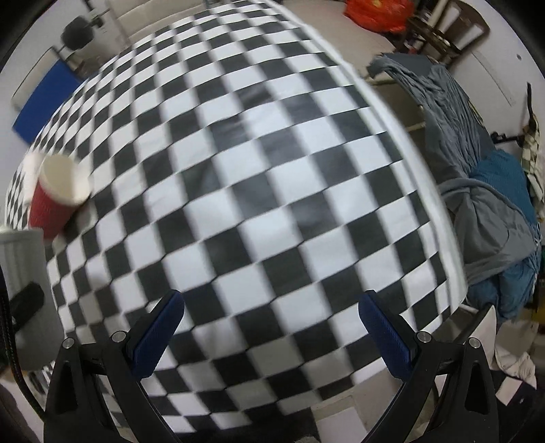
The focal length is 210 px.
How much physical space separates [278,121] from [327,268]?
15.4cm

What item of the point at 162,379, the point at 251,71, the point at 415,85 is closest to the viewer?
the point at 162,379

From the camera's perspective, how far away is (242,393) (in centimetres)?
17.6

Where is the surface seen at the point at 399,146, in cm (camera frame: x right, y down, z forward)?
(14.9, -9.9, 19.6)

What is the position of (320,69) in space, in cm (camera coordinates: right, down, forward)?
(6.4, -20.8, 20.6)

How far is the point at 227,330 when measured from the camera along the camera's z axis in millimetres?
183

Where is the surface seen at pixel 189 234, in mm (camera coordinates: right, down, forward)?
(-78, 2, 191)

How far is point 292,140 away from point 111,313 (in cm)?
28.3

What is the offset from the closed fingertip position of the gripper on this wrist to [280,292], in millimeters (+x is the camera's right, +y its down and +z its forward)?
(8, 19, 56)

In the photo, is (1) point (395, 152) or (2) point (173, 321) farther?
(1) point (395, 152)

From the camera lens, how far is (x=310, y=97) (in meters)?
0.20

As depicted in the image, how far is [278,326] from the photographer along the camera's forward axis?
18.3cm

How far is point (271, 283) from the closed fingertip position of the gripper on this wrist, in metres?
0.06

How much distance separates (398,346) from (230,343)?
16.1 centimetres

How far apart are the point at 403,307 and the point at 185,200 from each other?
9.89 inches

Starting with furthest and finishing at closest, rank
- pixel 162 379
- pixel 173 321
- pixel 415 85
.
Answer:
pixel 415 85 > pixel 162 379 > pixel 173 321

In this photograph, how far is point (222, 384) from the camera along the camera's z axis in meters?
0.18

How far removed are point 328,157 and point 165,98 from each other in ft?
0.71

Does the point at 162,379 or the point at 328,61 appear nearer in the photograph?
the point at 162,379

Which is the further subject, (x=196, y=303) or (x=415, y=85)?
(x=415, y=85)

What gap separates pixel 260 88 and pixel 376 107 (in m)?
0.14

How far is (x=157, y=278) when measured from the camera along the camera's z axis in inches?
7.39

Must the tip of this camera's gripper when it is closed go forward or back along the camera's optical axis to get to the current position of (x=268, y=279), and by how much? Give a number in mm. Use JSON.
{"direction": "forward", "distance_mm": 57}

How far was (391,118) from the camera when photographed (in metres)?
0.20

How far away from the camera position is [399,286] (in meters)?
0.18

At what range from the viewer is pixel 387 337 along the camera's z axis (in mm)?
74

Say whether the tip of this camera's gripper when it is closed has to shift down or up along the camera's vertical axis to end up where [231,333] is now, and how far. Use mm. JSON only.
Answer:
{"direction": "down", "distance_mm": 60}
